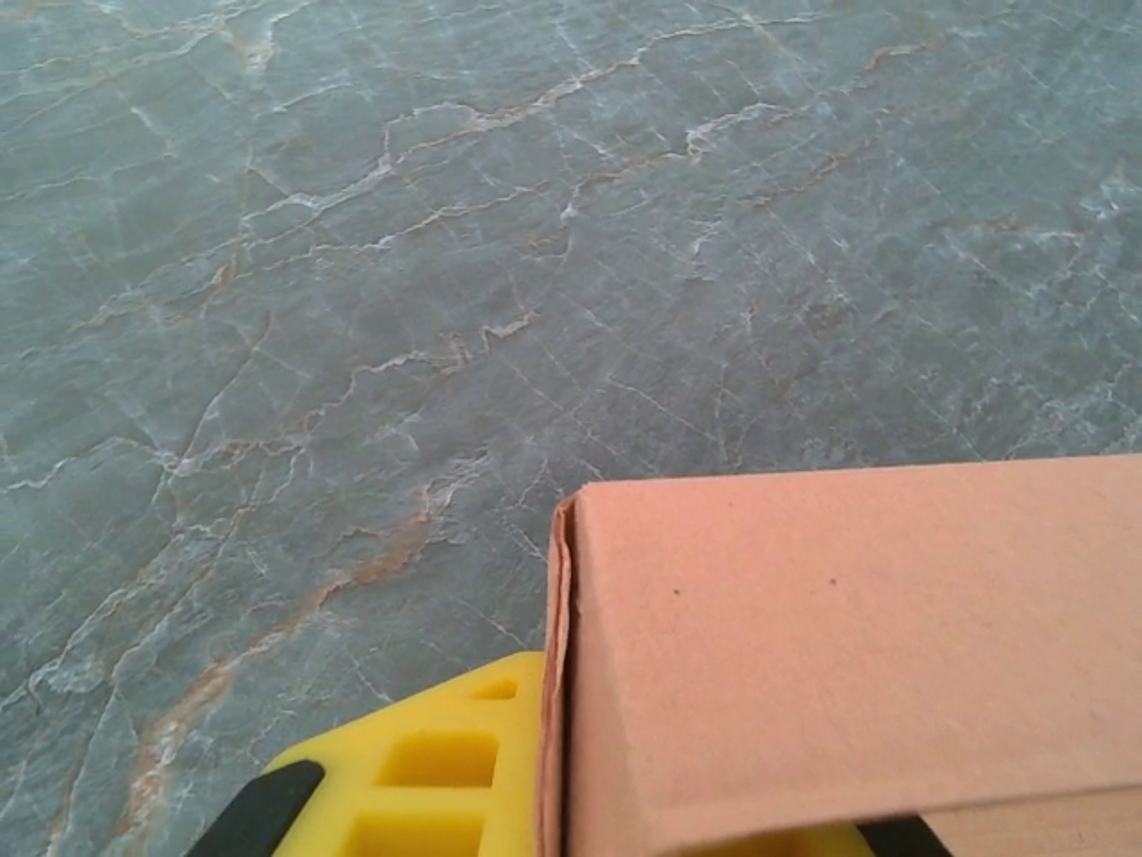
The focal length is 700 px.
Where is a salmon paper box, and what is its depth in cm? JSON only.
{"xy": [787, 650], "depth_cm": 5.8}
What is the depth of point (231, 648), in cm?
14.8
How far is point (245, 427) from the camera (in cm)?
16.8
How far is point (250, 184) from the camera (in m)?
0.196
